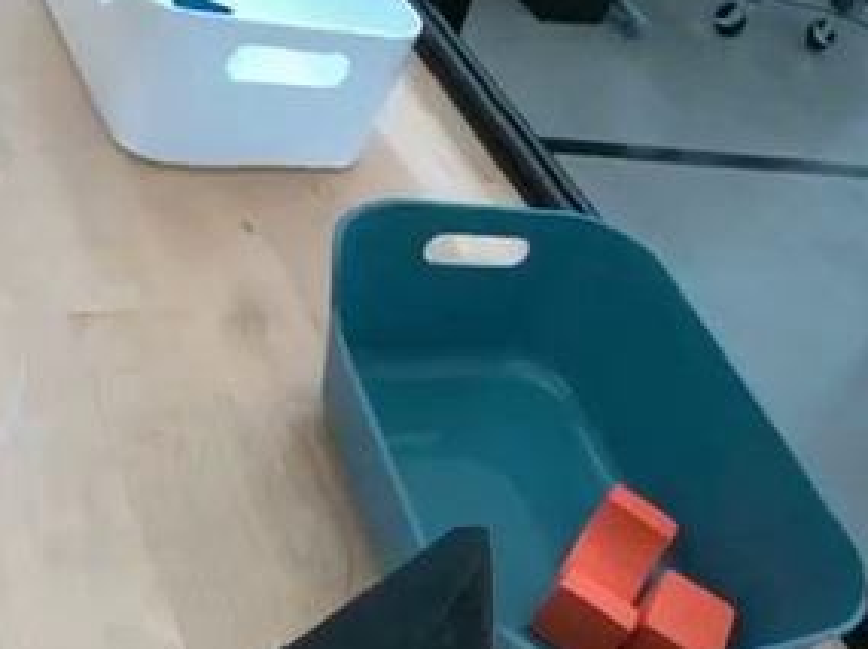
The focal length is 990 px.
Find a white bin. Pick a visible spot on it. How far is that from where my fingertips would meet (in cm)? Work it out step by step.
Where the fingertips would meet: pixel (676, 566), depth ≈ 10.9 cm
White bin: pixel (245, 86), depth ≈ 42.7 cm
Ahead = object depth - fingertip depth = 42.7 - 10.9 = 31.8 cm
Right of the fingertips ≈ -15.6 cm
Down from the fingertips ≈ -15.4 cm
Straight-line distance = sqrt(ahead^2 + right^2 + down^2) = sqrt(31.8^2 + (-15.6)^2 + (-15.4)^2) = 38.6 cm
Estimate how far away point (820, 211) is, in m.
2.824
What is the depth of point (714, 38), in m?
3.434
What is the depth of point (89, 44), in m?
0.434
